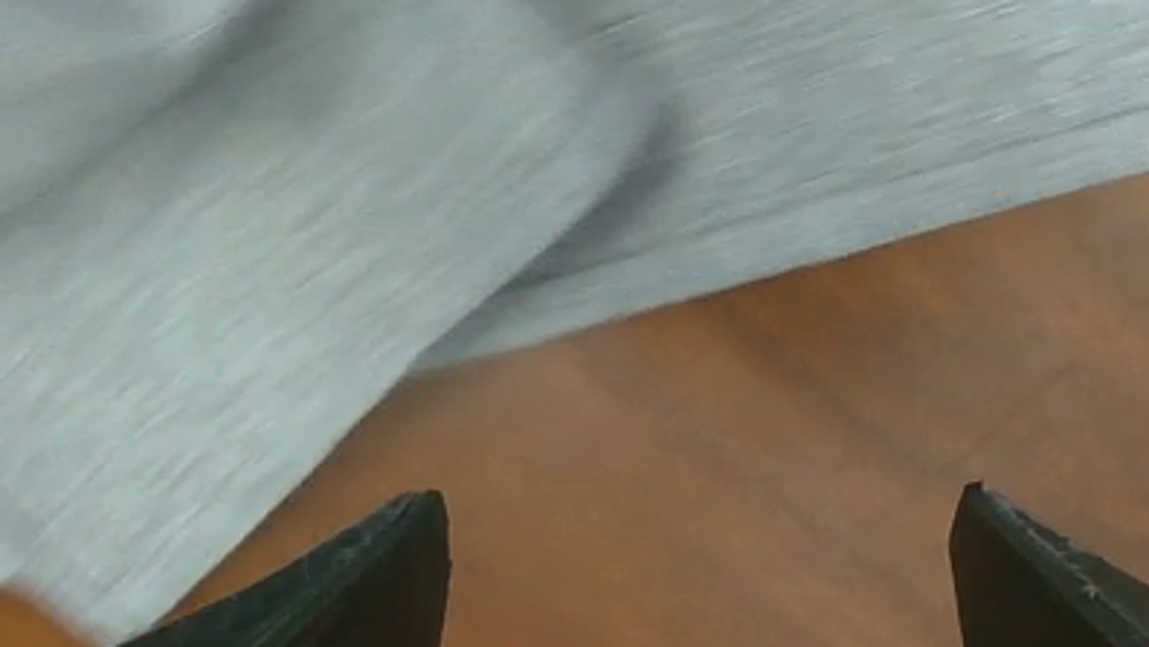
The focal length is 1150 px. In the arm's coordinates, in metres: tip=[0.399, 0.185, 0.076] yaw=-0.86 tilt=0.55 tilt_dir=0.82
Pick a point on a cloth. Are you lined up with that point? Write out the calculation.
Cloth: pixel (256, 39)
Spot straight below the gripper: (723, 362)
Error right in the picture ≈ -0.082 m
Error up in the picture ≈ 0.057 m
Picture right, in the arm's axes = (cos(yaw), sin(yaw)) = (cos(-0.86), sin(-0.86)) = (0.652, -0.758)
Picture up, in the arm's axes = (-sin(yaw), cos(yaw)) = (0.758, 0.652)
Move = error right × picture right + error up × picture up = -0.082 × (0.652, -0.758) + 0.057 × (0.758, 0.652) = (-0.010, 0.099) m
New position = tip + move = (0.399, 0.185) + (-0.010, 0.099) = (0.389, 0.284) m
Distance to move = √((-0.010)² + 0.099²) = 0.100 m
Lined up (within 0.02 m)? 0.100 ≥ 0.02, so no
